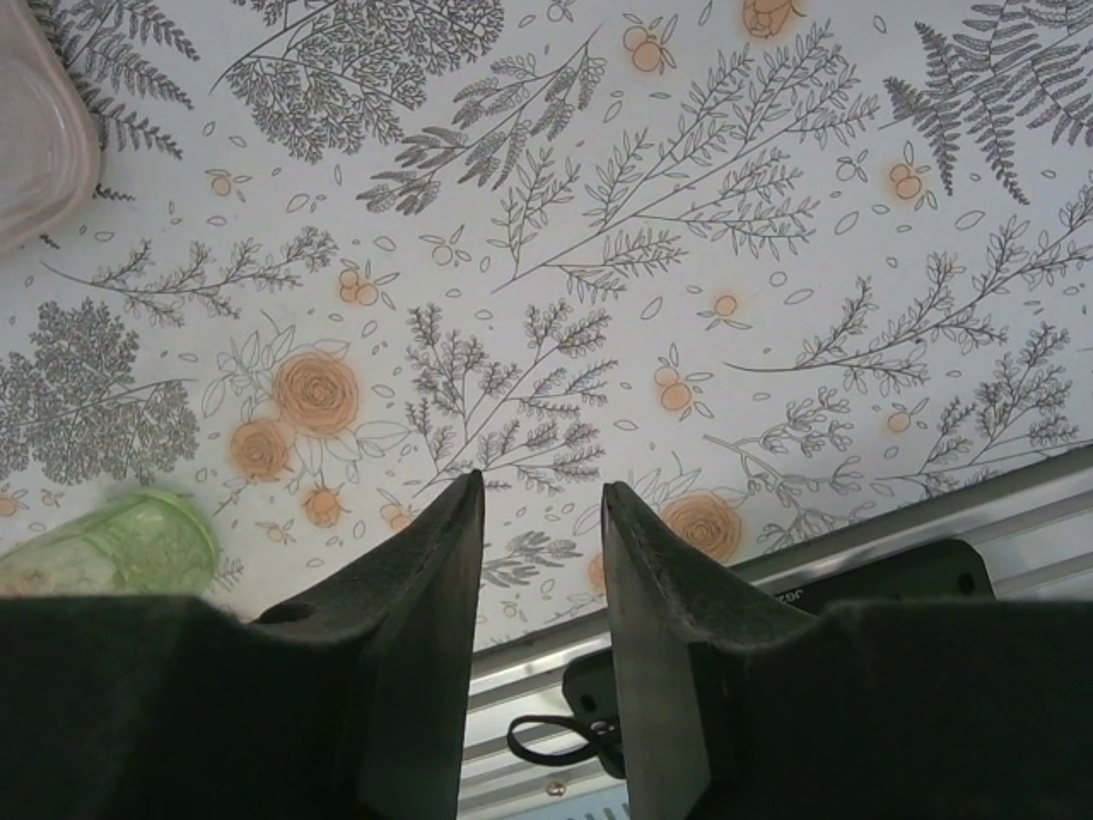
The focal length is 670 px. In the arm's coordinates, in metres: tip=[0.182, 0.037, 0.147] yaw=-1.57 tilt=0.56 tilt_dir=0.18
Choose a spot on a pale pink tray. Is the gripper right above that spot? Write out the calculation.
Pale pink tray: at (46, 128)
Spot straight below the gripper: (583, 350)
Error right in the image ≈ -0.211 m
Error up in the image ≈ 0.087 m
Image right, in the arm's axes = (cos(yaw), sin(yaw)) = (cos(-1.57), sin(-1.57)) = (0.001, -1.000)
Image up, in the arm's axes = (-sin(yaw), cos(yaw)) = (1.000, 0.001)
Move = error right * image right + error up * image up = -0.211 * (0.001, -1.000) + 0.087 * (1.000, 0.001) = (0.087, 0.211) m
Goal = tip + move = (0.182, 0.037) + (0.087, 0.211) = (0.269, 0.248) m
Length of the move = sqrt(0.087^2 + 0.211^2) = 0.228 m
Lined up (within 0.02 m)? 0.228 >= 0.02, so no
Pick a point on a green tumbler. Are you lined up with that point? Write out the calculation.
Green tumbler: at (146, 542)
Spot straight below the gripper: (583, 350)
Error right in the image ≈ -0.191 m
Error up in the image ≈ -0.085 m
Image right, in the arm's axes = (cos(yaw), sin(yaw)) = (cos(-1.57), sin(-1.57)) = (0.001, -1.000)
Image up, in the arm's axes = (-sin(yaw), cos(yaw)) = (1.000, 0.001)
Move = error right * image right + error up * image up = -0.191 * (0.001, -1.000) + (-0.085) * (1.000, 0.001) = (-0.085, 0.191) m
Goal = tip + move = (0.182, 0.037) + (-0.085, 0.191) = (0.097, 0.228) m
Length of the move = sqrt((-0.085)^2 + 0.191^2) = 0.209 m
Lined up (within 0.02 m)? 0.209 >= 0.02, so no
